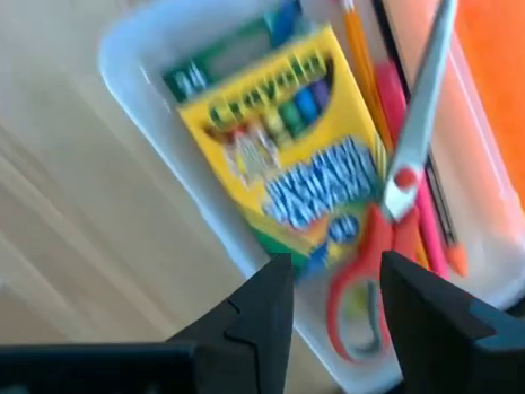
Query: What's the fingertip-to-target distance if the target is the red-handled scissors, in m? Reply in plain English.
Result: Estimated at 0.077 metres.
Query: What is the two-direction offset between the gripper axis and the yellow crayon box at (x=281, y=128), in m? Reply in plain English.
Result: Go 0.022 metres left and 0.032 metres up.
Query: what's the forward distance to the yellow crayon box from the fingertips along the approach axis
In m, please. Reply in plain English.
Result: 0.061 metres from the fingertips.
